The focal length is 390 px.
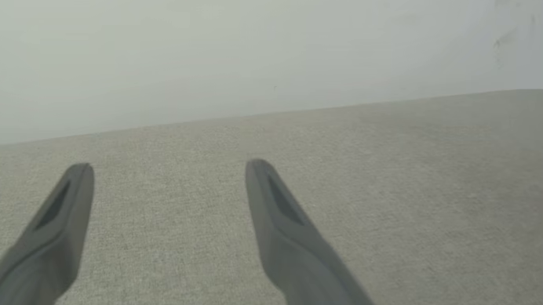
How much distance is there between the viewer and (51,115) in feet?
1.831

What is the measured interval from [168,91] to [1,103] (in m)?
0.263

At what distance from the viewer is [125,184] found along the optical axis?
32.2 centimetres

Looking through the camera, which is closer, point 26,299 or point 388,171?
point 26,299

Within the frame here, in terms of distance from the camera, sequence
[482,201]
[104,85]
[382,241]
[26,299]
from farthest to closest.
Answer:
[104,85] > [482,201] > [382,241] > [26,299]

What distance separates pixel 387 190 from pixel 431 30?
19.20 inches

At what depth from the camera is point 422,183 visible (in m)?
0.352

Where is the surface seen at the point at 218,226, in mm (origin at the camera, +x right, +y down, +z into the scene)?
(-38, 54, 283)

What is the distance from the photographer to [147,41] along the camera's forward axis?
21.96 inches

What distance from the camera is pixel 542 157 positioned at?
16.22 inches

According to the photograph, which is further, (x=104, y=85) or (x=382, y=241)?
(x=104, y=85)

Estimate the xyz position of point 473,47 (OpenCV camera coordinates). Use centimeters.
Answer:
(36.0, -19.1, 77.0)

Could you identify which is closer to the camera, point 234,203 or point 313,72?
point 234,203

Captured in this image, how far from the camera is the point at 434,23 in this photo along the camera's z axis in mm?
716

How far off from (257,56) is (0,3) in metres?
0.391

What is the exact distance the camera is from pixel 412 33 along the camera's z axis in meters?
0.712

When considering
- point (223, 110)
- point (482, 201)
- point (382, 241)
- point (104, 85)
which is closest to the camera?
point (382, 241)

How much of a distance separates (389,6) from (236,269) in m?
0.567

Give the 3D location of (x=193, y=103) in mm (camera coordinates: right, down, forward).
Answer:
(-128, -83, 632)

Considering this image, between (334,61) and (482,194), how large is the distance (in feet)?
1.299

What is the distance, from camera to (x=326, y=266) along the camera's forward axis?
0.074 metres

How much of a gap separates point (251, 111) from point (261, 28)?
0.141 m

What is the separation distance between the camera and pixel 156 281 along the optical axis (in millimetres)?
235
